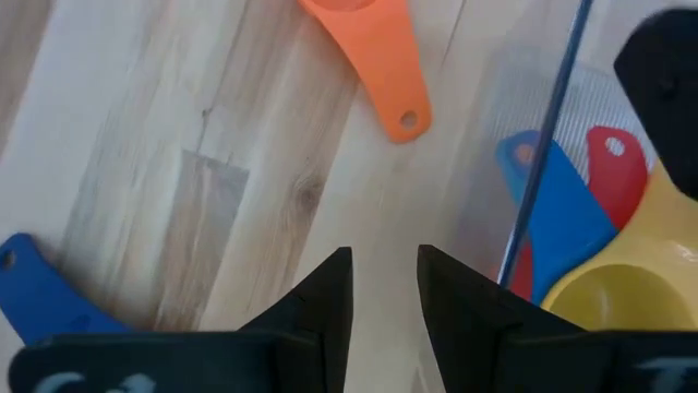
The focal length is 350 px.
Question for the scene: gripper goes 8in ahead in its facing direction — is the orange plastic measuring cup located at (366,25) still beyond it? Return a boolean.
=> False
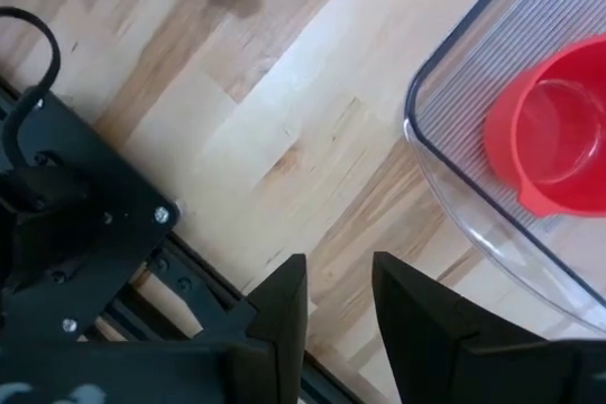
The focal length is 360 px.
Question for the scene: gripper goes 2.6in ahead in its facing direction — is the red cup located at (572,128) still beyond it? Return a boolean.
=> True
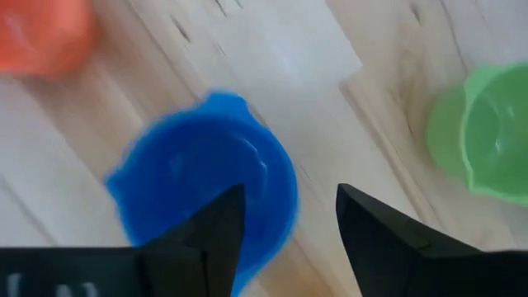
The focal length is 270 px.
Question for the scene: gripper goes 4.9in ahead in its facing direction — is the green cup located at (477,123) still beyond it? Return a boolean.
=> False
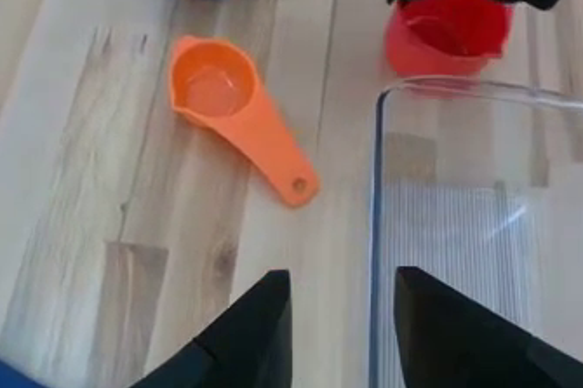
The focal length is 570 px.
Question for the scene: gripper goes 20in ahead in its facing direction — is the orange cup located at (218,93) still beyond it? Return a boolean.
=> False
